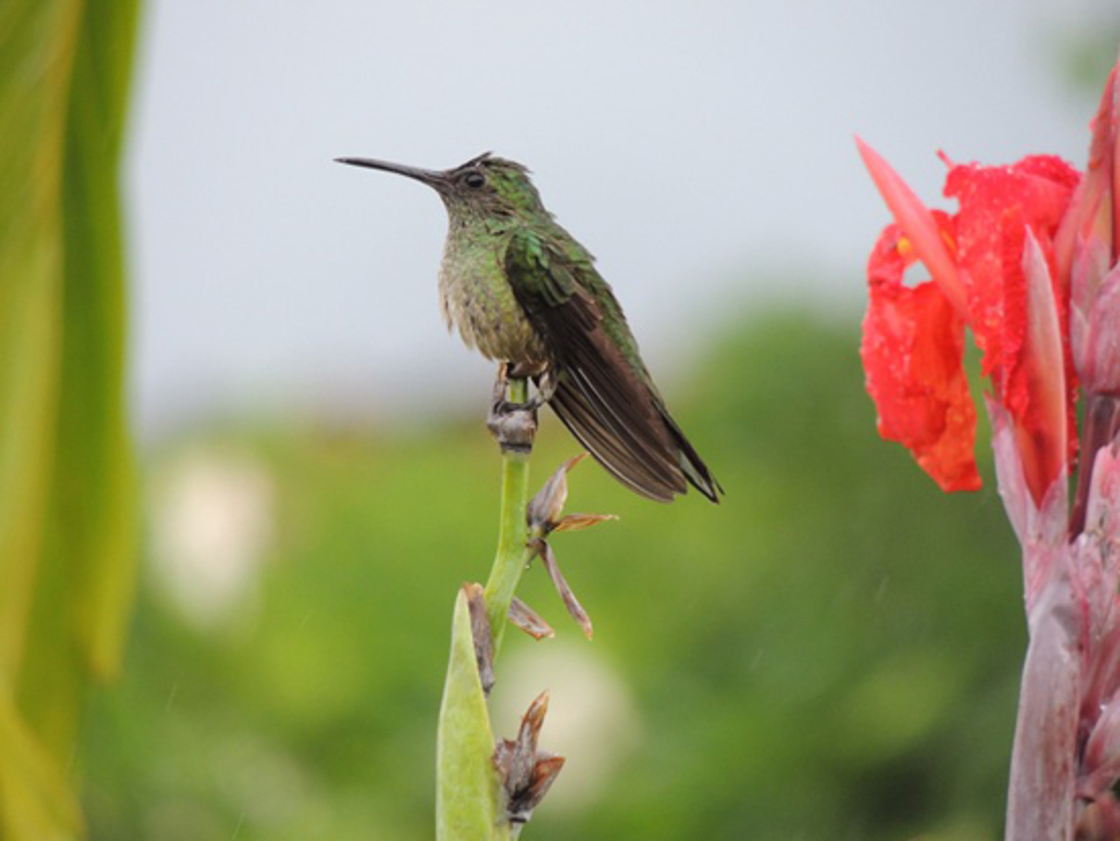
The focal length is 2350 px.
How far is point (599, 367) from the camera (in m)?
0.416
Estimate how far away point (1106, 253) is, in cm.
39.8
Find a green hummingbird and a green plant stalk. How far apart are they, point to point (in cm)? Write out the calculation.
Green hummingbird: pixel (554, 320), depth ≈ 42.6 cm
Green plant stalk: pixel (510, 530), depth ≈ 38.2 cm
Offset across the image ≈ 3.7 cm
Depth offset = 42.6 - 38.2 = 4.4 cm
Total distance = √(offset across the image² + depth offset²) = √(3.7² + 4.4²) = 5.7 cm
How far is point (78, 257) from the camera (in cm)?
45.4
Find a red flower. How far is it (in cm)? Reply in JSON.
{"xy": [980, 300], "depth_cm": 41.8}
